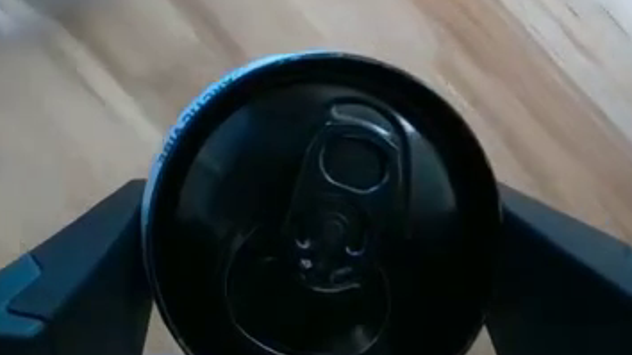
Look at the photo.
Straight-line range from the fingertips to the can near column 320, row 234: 0.023 m.
